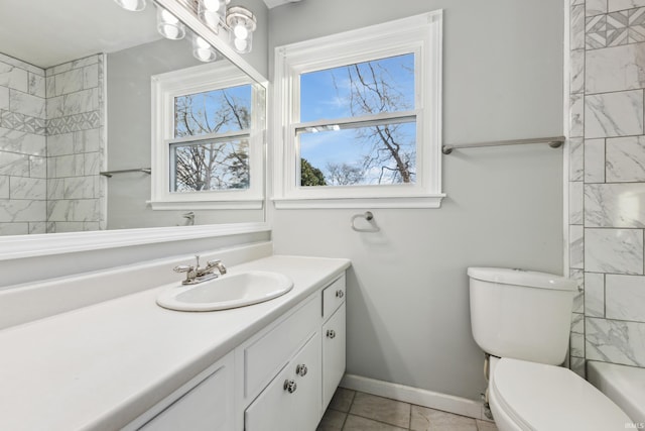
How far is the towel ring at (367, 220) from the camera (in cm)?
163.2
